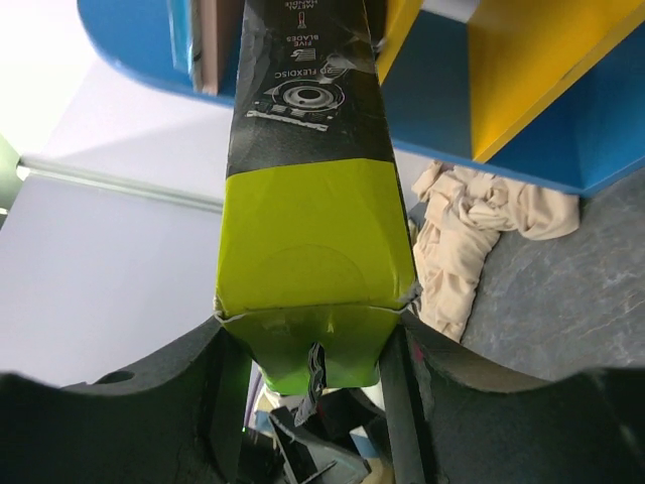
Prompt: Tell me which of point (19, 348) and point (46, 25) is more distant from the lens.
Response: point (19, 348)

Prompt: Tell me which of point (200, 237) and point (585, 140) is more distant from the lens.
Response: point (200, 237)

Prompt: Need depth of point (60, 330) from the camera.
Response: 34.5 inches

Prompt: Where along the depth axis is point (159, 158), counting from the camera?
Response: 35.1 inches

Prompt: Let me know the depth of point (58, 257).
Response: 36.4 inches

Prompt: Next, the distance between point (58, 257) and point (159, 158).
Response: 13.4 inches

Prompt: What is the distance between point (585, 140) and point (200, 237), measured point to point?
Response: 33.3 inches

